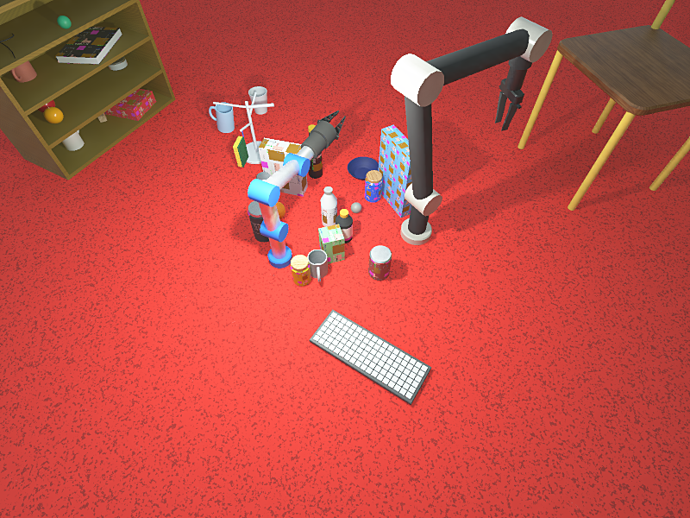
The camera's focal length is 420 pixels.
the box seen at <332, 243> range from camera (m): 1.40
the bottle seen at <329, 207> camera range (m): 1.49
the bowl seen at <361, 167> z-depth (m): 1.78
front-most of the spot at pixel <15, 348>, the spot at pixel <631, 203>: spot at pixel <15, 348>
